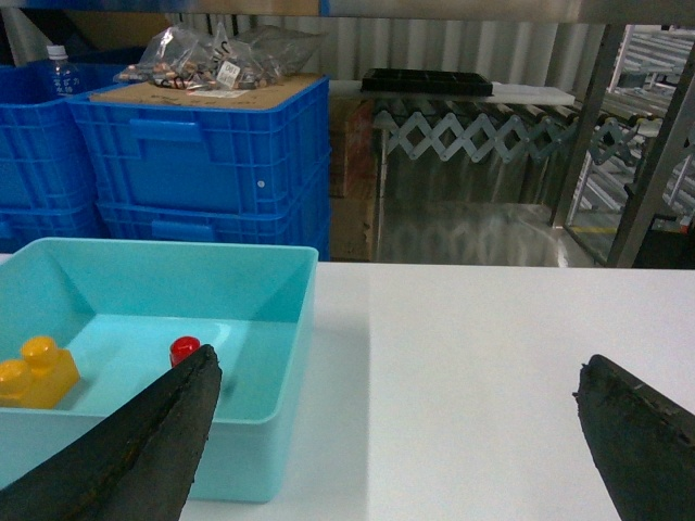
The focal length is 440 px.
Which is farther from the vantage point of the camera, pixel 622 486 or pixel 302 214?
pixel 302 214

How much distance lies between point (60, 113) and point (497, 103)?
1.386 meters

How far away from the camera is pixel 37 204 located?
26.70 inches

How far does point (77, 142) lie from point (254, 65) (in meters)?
0.341

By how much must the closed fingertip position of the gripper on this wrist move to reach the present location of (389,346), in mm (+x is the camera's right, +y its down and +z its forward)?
(33, 64, 398)

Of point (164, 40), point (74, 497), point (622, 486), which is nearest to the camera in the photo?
point (74, 497)

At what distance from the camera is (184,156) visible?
0.644 metres

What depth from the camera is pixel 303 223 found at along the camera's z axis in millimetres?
816

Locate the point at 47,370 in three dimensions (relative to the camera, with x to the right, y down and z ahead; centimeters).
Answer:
(-27.5, 8.9, 39.2)

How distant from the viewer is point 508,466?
0.372m

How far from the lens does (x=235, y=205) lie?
67.8cm

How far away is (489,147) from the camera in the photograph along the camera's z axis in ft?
4.984

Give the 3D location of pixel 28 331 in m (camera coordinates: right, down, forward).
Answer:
(-0.344, 0.064, 0.463)

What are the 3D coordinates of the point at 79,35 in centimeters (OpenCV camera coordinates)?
(-84.6, -73.6, 135.1)

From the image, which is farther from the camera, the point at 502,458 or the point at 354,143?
the point at 354,143

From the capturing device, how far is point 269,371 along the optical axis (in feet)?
1.490

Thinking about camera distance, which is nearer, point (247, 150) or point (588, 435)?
point (588, 435)

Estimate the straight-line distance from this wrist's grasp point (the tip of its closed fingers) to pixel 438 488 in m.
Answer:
0.301

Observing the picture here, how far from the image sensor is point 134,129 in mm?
617

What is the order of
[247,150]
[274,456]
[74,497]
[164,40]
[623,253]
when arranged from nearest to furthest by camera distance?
[74,497]
[274,456]
[247,150]
[164,40]
[623,253]

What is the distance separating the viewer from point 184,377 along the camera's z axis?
3.44 inches

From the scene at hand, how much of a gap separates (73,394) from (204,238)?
324mm

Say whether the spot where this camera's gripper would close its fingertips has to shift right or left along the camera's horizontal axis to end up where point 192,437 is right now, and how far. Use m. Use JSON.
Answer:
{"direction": "left", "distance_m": 0.041}

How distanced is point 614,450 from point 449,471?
0.311 m

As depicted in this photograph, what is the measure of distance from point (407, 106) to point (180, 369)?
1.592 m

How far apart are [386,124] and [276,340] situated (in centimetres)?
113.9

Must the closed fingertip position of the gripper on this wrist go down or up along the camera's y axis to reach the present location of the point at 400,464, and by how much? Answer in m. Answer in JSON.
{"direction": "down", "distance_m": 0.142}
